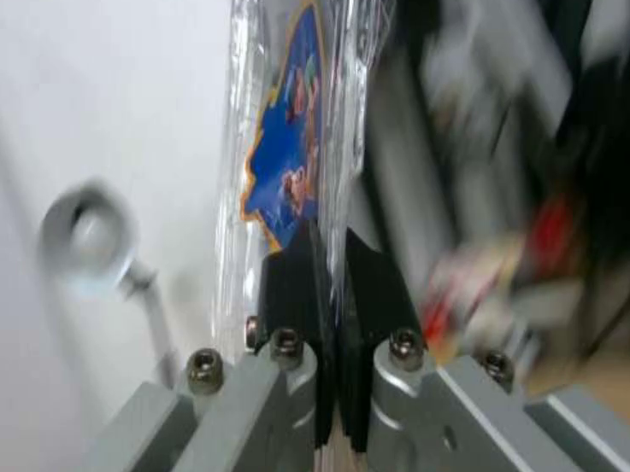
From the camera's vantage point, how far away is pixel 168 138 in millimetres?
881

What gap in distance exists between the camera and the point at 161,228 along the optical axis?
0.903 m

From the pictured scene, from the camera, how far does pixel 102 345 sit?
3.503 ft

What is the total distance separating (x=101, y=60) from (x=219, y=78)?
342 mm

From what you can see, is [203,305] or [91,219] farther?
[203,305]

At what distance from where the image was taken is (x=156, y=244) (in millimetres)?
919

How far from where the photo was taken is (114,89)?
3.034ft

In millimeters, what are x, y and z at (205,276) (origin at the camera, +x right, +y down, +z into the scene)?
(-235, 66, 877)

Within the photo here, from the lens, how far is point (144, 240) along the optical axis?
94.0 cm

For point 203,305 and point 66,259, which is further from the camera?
point 203,305

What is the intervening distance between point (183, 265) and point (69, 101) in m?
0.453

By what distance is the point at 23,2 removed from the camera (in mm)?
990

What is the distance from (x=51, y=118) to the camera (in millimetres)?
1027

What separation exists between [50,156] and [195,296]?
1.755 ft

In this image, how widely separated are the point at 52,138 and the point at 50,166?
2.36 inches

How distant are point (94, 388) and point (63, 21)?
2.413ft

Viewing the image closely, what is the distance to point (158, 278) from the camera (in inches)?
36.77

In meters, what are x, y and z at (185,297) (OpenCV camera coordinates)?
(-0.287, 0.104, 0.905)

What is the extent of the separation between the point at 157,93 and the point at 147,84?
33mm

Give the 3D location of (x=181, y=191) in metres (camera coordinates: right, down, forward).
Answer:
(-0.282, -0.069, 0.860)
